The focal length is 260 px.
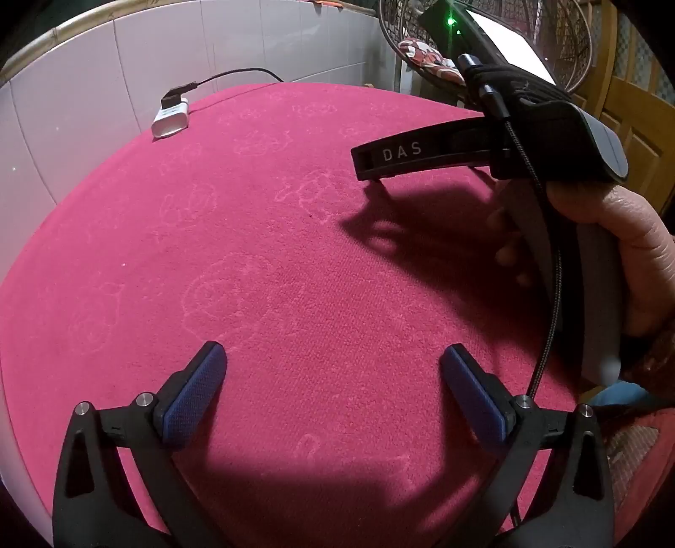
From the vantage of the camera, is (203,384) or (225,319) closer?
(203,384)

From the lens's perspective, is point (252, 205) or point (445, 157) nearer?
point (445, 157)

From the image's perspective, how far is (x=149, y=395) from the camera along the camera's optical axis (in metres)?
0.06

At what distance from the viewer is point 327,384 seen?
0.344 feet

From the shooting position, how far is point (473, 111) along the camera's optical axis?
32.1 centimetres

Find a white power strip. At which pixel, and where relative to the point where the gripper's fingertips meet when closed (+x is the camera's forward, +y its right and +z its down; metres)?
[171,120], offset (0.133, -0.228, -0.253)

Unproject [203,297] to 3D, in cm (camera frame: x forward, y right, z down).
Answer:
(12.9, -7.1, 1.1)

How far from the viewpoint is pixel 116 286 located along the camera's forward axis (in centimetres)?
13.0

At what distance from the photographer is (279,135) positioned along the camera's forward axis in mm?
243

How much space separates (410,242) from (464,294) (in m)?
0.05

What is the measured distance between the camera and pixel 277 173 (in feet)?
0.65

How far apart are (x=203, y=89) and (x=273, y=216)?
1.544ft

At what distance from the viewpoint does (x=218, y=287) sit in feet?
0.43

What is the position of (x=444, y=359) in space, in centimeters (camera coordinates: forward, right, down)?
(10.6, 5.0, 3.8)

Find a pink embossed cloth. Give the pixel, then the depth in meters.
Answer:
(262, 236), 0.155 meters

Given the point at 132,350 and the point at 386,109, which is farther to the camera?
the point at 386,109

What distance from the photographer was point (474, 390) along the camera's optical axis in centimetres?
7.7

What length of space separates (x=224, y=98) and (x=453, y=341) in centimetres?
50.1

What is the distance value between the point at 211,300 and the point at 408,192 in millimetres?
153
